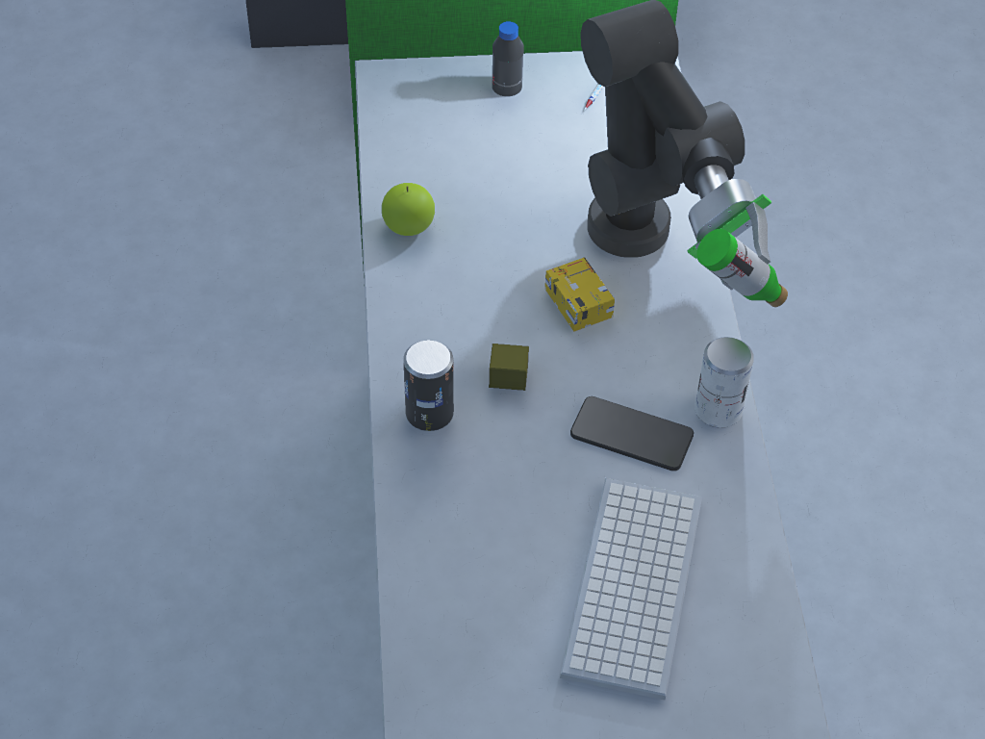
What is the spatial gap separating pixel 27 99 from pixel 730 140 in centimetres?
226.7

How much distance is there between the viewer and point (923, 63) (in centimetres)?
421.5

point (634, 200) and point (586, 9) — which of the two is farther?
point (586, 9)

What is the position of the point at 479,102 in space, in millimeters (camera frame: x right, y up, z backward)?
(-21, 429, -2730)

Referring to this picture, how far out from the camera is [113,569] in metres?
3.25

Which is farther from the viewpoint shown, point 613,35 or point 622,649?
point 613,35

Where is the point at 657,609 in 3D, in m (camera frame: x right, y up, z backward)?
(0.206, -0.299, -2.117)

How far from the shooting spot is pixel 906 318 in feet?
12.09

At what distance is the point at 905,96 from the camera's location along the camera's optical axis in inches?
162.90

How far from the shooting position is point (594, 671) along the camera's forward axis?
2061 mm

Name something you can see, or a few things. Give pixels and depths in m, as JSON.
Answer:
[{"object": "can", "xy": [723, 382], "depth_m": 2.240}, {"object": "bottle", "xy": [507, 61], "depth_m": 2.683}]

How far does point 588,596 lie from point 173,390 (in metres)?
1.62

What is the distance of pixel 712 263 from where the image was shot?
7.147 feet

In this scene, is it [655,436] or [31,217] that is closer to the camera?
[655,436]

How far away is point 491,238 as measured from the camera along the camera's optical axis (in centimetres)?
254.0

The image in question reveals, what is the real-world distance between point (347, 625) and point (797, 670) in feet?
4.18

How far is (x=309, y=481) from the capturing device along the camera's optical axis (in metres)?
3.39

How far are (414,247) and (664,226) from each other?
1.222 feet
